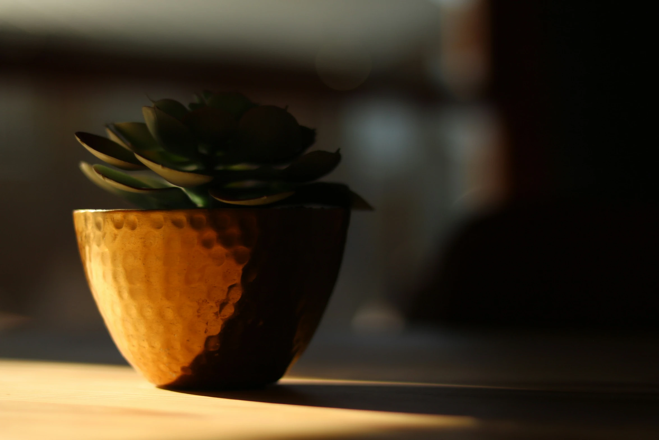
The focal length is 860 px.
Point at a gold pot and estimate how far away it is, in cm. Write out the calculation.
Pixel: (211, 289)
Endpoints: (91, 289), (332, 287)
Apparent span = sqrt((332 - 91)**2 + (289 - 287)**2) = 241 px
True span ~ 8.1 cm
Depth = focal length * true span / apparent span = 860 * 8.1 / 241 = 28.9 cm
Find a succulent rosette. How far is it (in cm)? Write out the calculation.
Pixel: (214, 158)
Endpoints: (76, 136), (337, 164)
Apparent span = sqrt((337 - 76)**2 + (164 - 136)**2) = 262 px
True span ~ 9.0 cm
Depth = focal length * true span / apparent span = 860 * 9.0 / 262 = 29.5 cm
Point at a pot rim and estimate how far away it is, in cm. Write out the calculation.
Pixel: (198, 210)
Endpoints: (73, 212), (348, 208)
Apparent span = sqrt((348 - 73)**2 + (212 - 208)**2) = 275 px
True span ~ 9.0 cm
Depth = focal length * true span / apparent span = 860 * 9.0 / 275 = 28.1 cm
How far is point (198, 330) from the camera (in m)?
0.288
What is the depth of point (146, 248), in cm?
28.4
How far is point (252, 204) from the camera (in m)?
0.286
